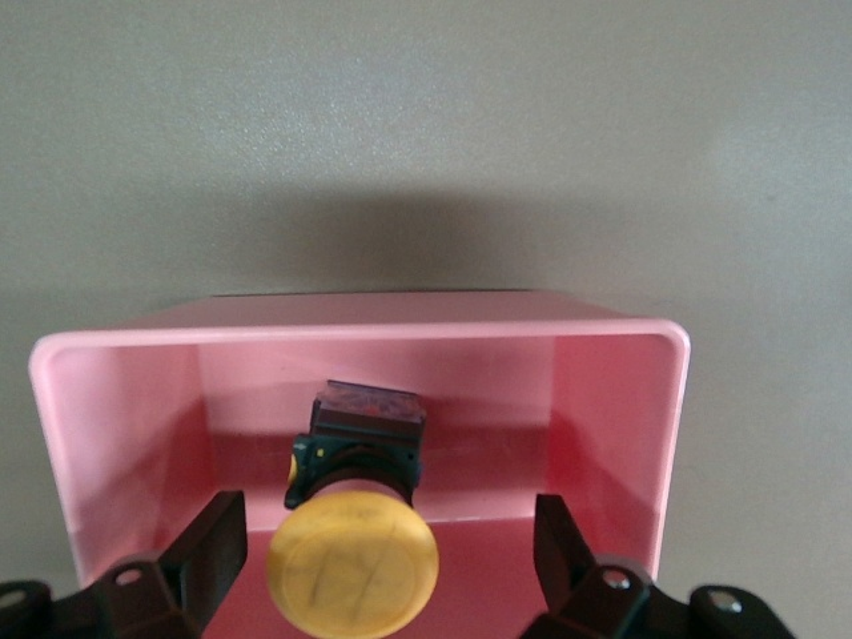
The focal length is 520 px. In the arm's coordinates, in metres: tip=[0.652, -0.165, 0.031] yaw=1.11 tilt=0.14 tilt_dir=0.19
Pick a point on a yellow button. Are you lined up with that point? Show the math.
Yellow button: pixel (353, 567)
Where the gripper would land: (395, 509)
Gap right in the picture ≈ -0.010 m
Gap up in the picture ≈ 0.018 m, after correcting for the viewing angle (in raw pixels, the point is below the landing spot)
Picture right, in the arm's axes = (cos(yaw), sin(yaw)) = (cos(1.11), sin(1.11)) = (0.445, 0.896)
Picture up, in the arm's axes = (-sin(yaw), cos(yaw)) = (-0.896, 0.445)
Move = gap right × picture right + gap up × picture up = -0.010 × (0.445, 0.896) + 0.018 × (-0.896, 0.445) = (-0.021, -0.001) m
New position = tip + move = (0.652, -0.165) + (-0.021, -0.001) = (0.631, -0.166) m
Length of the move = √((-0.021)² + (-0.001)²) = 0.021 m
Lined up (within 0.02 m)? 0.021 ≥ 0.02, so no
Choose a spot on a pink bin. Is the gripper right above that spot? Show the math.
Pink bin: pixel (358, 333)
Where the gripper would land: (395, 509)
Gap right in the picture ≈ -0.007 m
Gap up in the picture ≈ 0.067 m
Picture right, in the arm's axes = (cos(yaw), sin(yaw)) = (cos(1.11), sin(1.11)) = (0.445, 0.896)
Picture up, in the arm's axes = (-sin(yaw), cos(yaw)) = (-0.896, 0.445)
Move = gap right × picture right + gap up × picture up = -0.007 × (0.445, 0.896) + 0.067 × (-0.896, 0.445) = (-0.063, 0.024) m
New position = tip + move = (0.652, -0.165) + (-0.063, 0.024) = (0.589, -0.141) m
Length of the move = √((-0.063)² + 0.024²) = 0.067 m
Lined up (within 0.02 m)? 0.067 ≥ 0.02, so no
